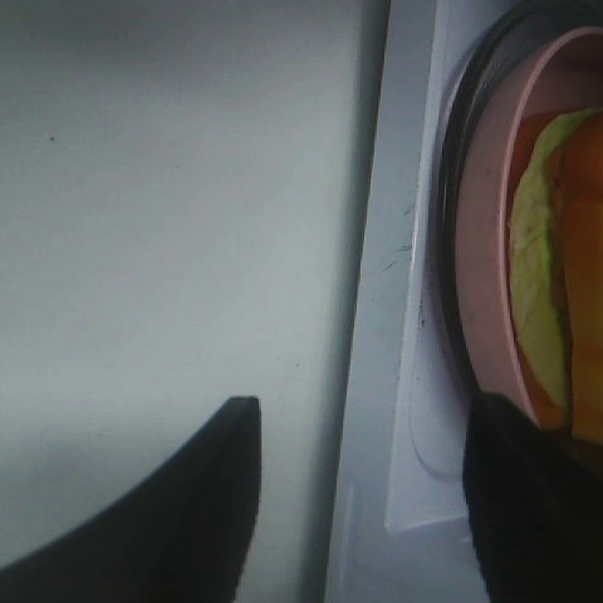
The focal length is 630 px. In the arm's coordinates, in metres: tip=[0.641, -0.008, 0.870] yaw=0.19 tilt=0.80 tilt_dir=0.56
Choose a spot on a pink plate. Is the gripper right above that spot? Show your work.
Pink plate: pixel (588, 68)
Spot straight below the gripper: (88, 340)
Gap right in the picture ~ 0.212 m
Gap up in the picture ~ 0.114 m
Picture right, in the arm's axes = (cos(yaw), sin(yaw)) = (cos(0.19), sin(0.19)) = (0.982, 0.189)
Picture up, in the arm's axes = (-sin(yaw), cos(yaw)) = (-0.189, 0.982)
Move = gap right * picture right + gap up * picture up = 0.212 * (0.982, 0.189) + 0.114 * (-0.189, 0.982) = (0.187, 0.152) m
Goal = tip + move = (0.641, -0.008) + (0.187, 0.152) = (0.828, 0.144) m
Distance to move = sqrt(0.187**2 + 0.152**2) = 0.241 m
Lined up (within 0.02 m)? 0.241 >= 0.02, so no
